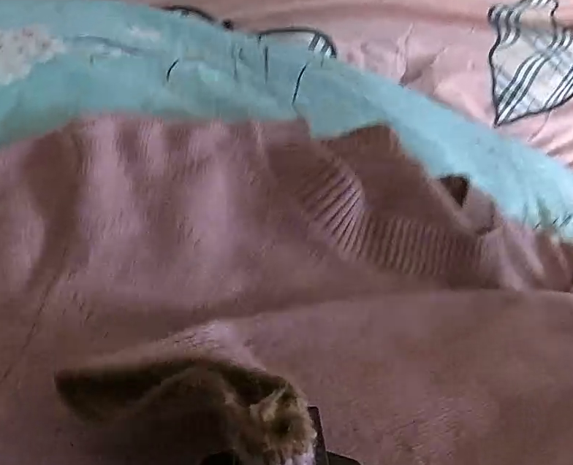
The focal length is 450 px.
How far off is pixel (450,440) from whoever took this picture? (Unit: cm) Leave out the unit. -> 18.3
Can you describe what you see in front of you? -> A dusty pink knit sweater is lying on blue and pink patterned bedding, with part of its fabric bunched up near the gripper at the bottom.
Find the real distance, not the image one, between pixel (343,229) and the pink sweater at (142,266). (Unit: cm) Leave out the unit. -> 10.7
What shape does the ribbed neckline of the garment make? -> A curved band
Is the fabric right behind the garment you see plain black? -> No, it's light blue with a pattern.
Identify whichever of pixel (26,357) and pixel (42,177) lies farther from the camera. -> pixel (42,177)
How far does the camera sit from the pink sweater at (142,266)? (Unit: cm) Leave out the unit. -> 18.2
